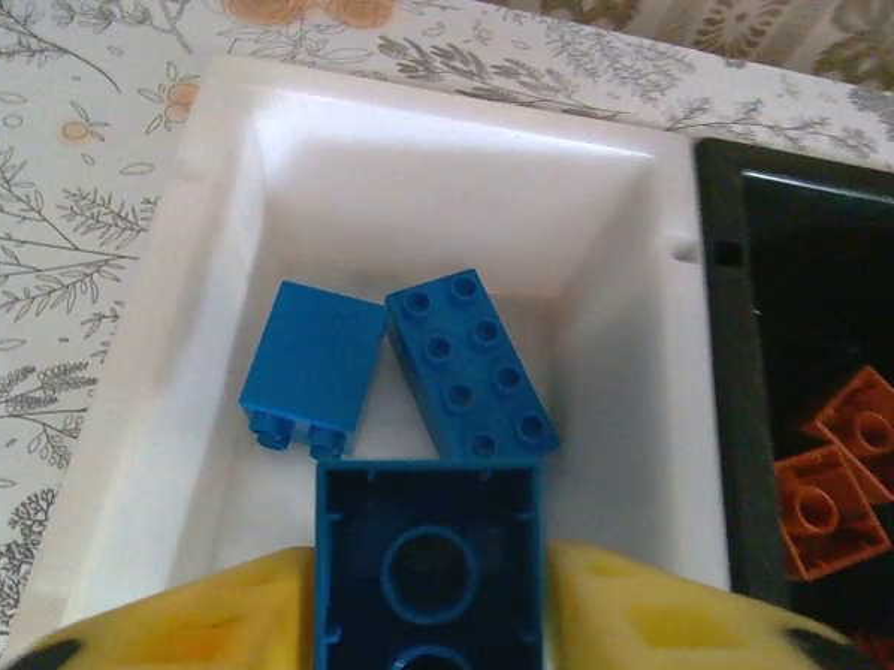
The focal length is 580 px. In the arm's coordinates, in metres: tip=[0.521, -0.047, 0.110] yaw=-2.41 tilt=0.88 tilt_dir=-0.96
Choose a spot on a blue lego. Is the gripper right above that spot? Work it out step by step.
Blue lego: pixel (428, 591)
Where the gripper would land: (431, 573)
Gap right in the picture ≈ -0.003 m
Gap up in the picture ≈ -0.003 m
Picture right, in the arm's axes = (cos(yaw), sin(yaw)) = (cos(-2.41), sin(-2.41)) = (-0.744, -0.668)
Picture up, in the arm's axes = (-sin(yaw), cos(yaw)) = (0.668, -0.744)
Move = gap right × picture right + gap up × picture up = -0.003 × (-0.744, -0.668) + (-0.003) × (0.668, -0.744) = (0.000, 0.004) m
New position = tip + move = (0.521, -0.047) + (0.000, 0.004) = (0.521, -0.043) m
Length of the move = √(0.000² + 0.004²) = 0.004 m
Lined up (within 0.02 m)? 0.004 < 0.02, so yes
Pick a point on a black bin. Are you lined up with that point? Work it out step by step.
Black bin: pixel (728, 374)
Where the gripper would land: (431, 573)
Gap right in the picture ≈ 0.065 m
Gap up in the picture ≈ 0.040 m
Picture right, in the arm's axes = (cos(yaw), sin(yaw)) = (cos(-2.41), sin(-2.41)) = (-0.744, -0.668)
Picture up, in the arm's axes = (-sin(yaw), cos(yaw)) = (0.668, -0.744)
Move = gap right × picture right + gap up × picture up = 0.065 × (-0.744, -0.668) + 0.040 × (0.668, -0.744) = (-0.022, -0.073) m
New position = tip + move = (0.521, -0.047) + (-0.022, -0.073) = (0.499, -0.120) m
Length of the move = √((-0.022)² + (-0.073)²) = 0.076 m
Lined up (within 0.02 m)? 0.076 ≥ 0.02, so no
